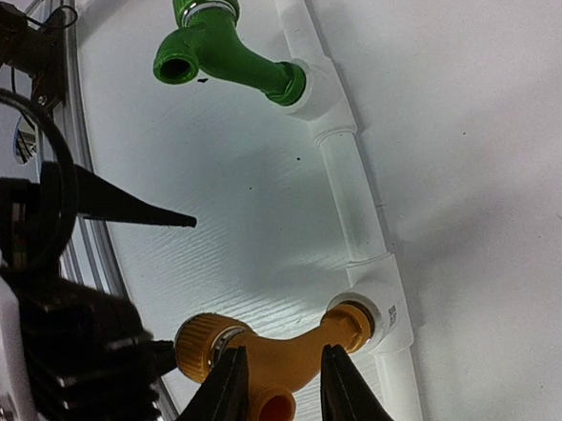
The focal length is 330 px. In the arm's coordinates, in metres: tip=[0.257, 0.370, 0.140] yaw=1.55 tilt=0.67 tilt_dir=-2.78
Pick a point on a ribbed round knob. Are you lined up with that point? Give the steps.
Ribbed round knob: at (198, 335)
Where the gripper would land if lowered straight down: (327, 311)
Gap right in the picture ~ -0.051 m
Gap up in the picture ~ -0.006 m
Picture right, in the arm's axes = (cos(yaw), sin(yaw)) = (cos(1.55), sin(1.55)) = (0.021, 1.000)
Picture up, in the arm's axes = (-sin(yaw), cos(yaw)) = (-1.000, 0.021)
Move = gap right * picture right + gap up * picture up = -0.051 * (0.021, 1.000) + (-0.006) * (-1.000, 0.021) = (0.005, -0.051) m
New position = tip + move = (0.257, 0.370) + (0.005, -0.051) = (0.262, 0.319) m
Length of the move = sqrt(0.005**2 + (-0.051)**2) = 0.051 m
Lined up (within 0.02 m)? 0.051 >= 0.02, so no
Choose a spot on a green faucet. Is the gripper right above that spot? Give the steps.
Green faucet: at (205, 44)
Where the gripper would land if lowered straight down: (327, 311)
Gap right in the picture ~ -0.046 m
Gap up in the picture ~ 0.127 m
Picture right, in the arm's axes = (cos(yaw), sin(yaw)) = (cos(1.55), sin(1.55)) = (0.021, 1.000)
Picture up, in the arm's axes = (-sin(yaw), cos(yaw)) = (-1.000, 0.021)
Move = gap right * picture right + gap up * picture up = -0.046 * (0.021, 1.000) + 0.127 * (-1.000, 0.021) = (-0.128, -0.043) m
New position = tip + move = (0.257, 0.370) + (-0.128, -0.043) = (0.129, 0.327) m
Length of the move = sqrt((-0.128)**2 + (-0.043)**2) = 0.135 m
Lined up (within 0.02 m)? 0.135 >= 0.02, so no
